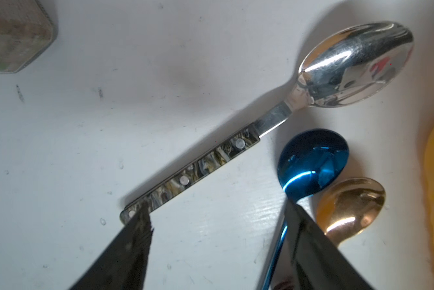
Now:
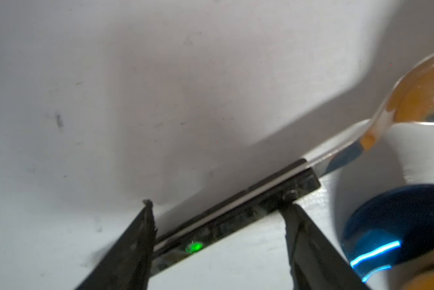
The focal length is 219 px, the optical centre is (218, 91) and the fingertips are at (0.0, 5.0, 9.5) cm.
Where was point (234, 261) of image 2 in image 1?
[210, 191]
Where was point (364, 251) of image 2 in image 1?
[290, 177]
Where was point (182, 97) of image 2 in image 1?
[178, 79]
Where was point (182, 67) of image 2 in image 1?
[178, 61]
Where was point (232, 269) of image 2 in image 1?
[209, 197]
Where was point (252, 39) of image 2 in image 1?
[221, 44]
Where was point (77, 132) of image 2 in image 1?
[111, 101]
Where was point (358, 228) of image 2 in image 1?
[284, 160]
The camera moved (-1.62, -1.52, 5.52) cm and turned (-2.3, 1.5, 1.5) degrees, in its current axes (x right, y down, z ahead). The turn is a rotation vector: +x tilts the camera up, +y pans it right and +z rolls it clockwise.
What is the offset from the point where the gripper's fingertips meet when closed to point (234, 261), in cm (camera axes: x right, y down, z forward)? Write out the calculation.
Same point in image 1: (210, 191)
Lens distortion: small
With the camera's turn undone = (210, 191) rotated by (2.3, -1.5, -1.5) degrees = (207, 181)
Parallax in y = 181 − 261 = -80 px
Pixels from centre = 181 − 91 = 90 px
Depth = (focal length × move down − pixels from centre × move ahead) / parallax = (219 × (-1.52) − 90 × 5.52) / (-80) = (-332.88 − 496.8) / (-80) = -829.68 / (-80) = 10.4 cm
Right of the camera ≈ 0.8 cm
Down from the camera ≈ 7.6 cm
From the fingertips = (right, down, depth) − fingertips = (0.8, 7.6, 10.4) − (0.0, 5.0, 9.5) = (0.8, 2.6, 0.9) cm
Between the fingers? no
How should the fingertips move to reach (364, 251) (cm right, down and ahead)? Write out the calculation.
Same point in image 1: (290, 177)
Lens distortion: small
With the camera's turn undone = (290, 177) rotated by (2.3, -1.5, -1.5) degrees = (285, 165)
Parallax in y = 165 − 251 = -86 px
Pixels from centre = 165 − 91 = 74 px
Depth = (focal length × move down − pixels from centre × move ahead) / parallax = (219 × (-1.52) − 74 × 5.52) / (-86) = (-332.88 − 408.48) / (-86) = -741.36 / (-86) = 8.6 cm
Right of the camera ≈ 5.8 cm
Down from the camera ≈ 5.9 cm
From the fingertips = (right, down, depth) − fingertips = (5.8, 5.9, 8.6) − (0.0, 5.0, 9.5) = (5.8, 0.9, -0.9) cm
Between the fingers? no
